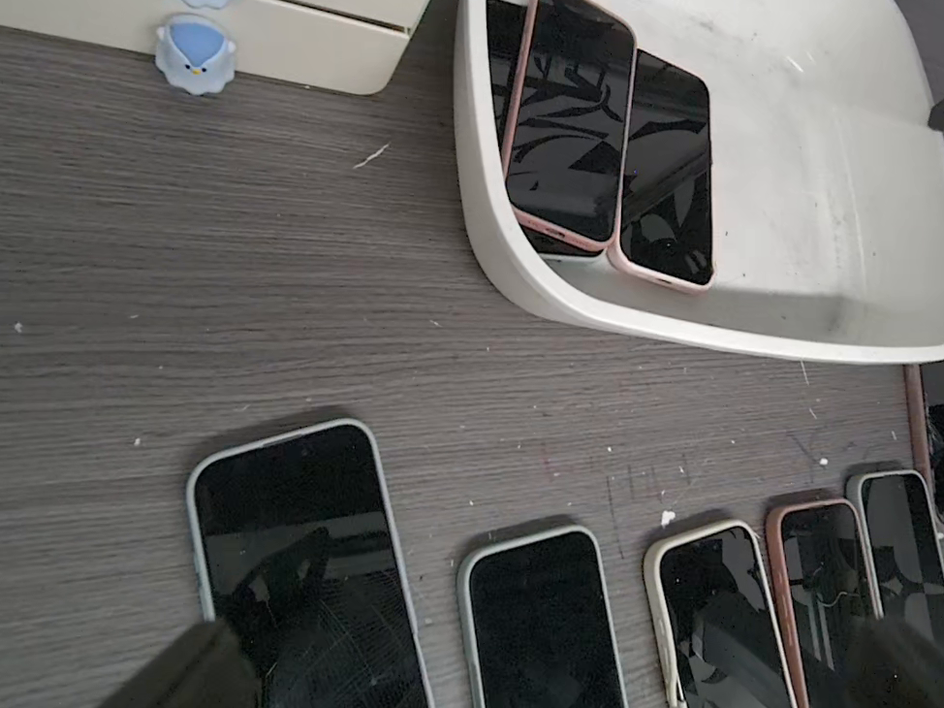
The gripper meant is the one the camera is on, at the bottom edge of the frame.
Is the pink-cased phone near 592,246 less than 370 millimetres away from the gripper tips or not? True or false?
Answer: true
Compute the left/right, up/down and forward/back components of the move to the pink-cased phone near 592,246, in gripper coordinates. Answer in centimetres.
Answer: right 3.2 centimetres, down 5.2 centimetres and forward 26.7 centimetres
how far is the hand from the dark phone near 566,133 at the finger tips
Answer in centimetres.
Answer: 30.4 centimetres
